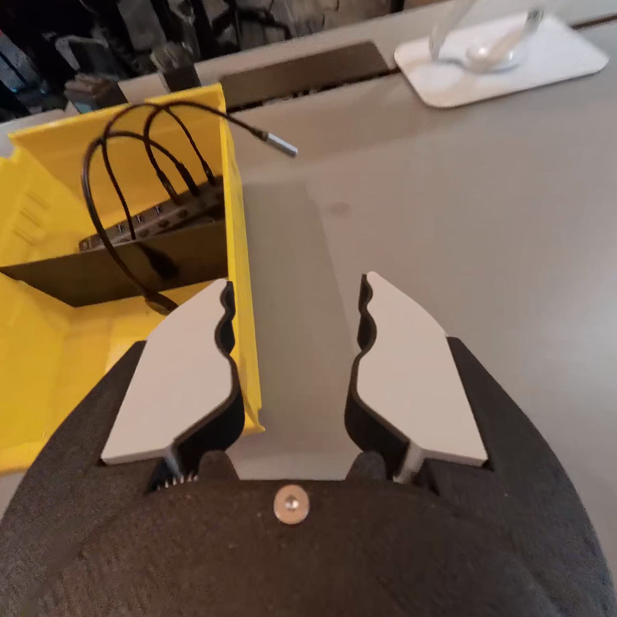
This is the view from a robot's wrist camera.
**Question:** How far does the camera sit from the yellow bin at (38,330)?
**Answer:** 25.6 cm.

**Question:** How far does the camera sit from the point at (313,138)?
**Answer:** 38.1 cm.

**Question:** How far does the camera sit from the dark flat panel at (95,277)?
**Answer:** 25.7 cm.

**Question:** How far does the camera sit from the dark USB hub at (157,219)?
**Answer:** 30.2 cm.

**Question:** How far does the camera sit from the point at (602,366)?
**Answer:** 22.7 cm.

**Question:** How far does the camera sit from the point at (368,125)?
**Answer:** 38.0 cm.

